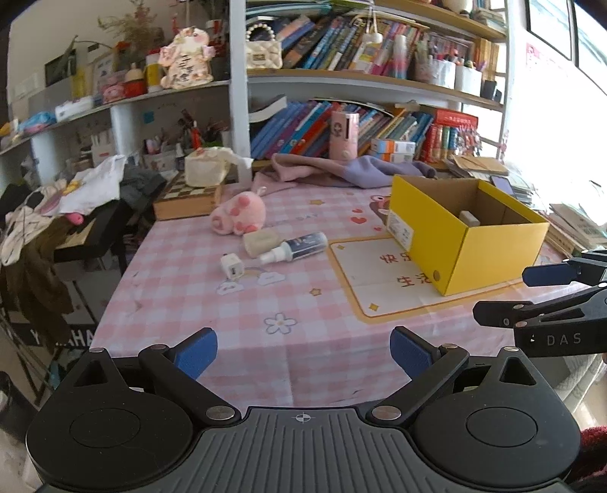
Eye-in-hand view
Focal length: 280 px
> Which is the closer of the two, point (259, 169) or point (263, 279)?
point (263, 279)
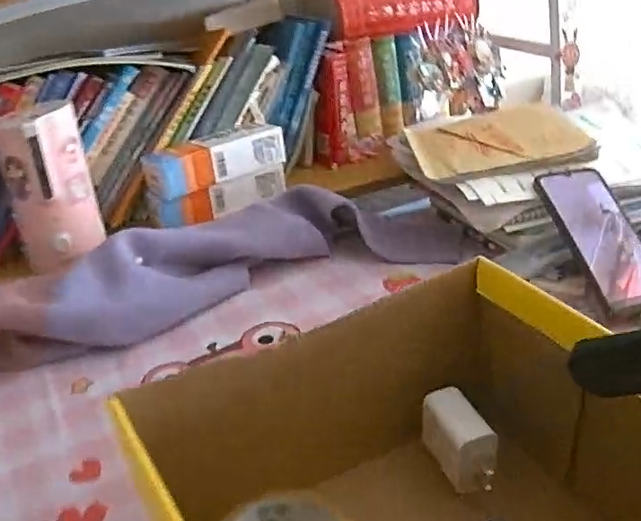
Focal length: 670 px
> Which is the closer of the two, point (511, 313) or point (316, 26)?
point (511, 313)
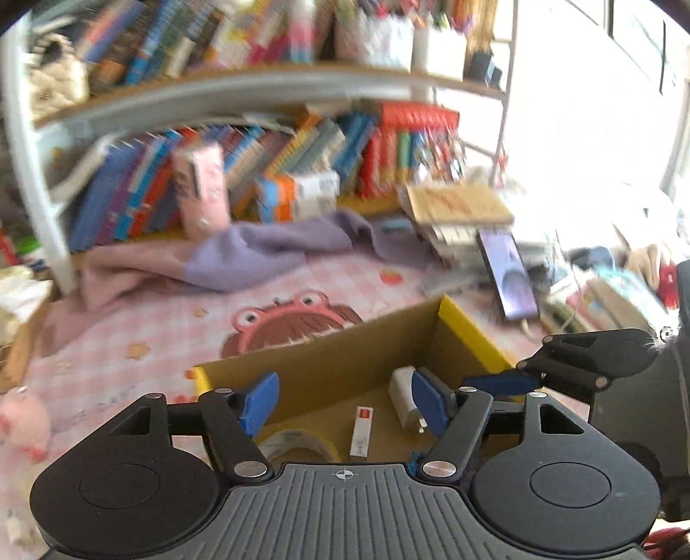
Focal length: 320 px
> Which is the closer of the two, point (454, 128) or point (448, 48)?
point (448, 48)
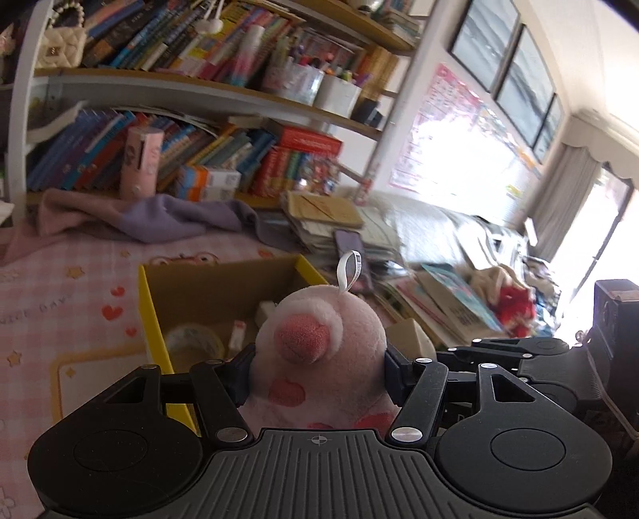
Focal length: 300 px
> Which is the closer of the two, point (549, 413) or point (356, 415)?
point (549, 413)
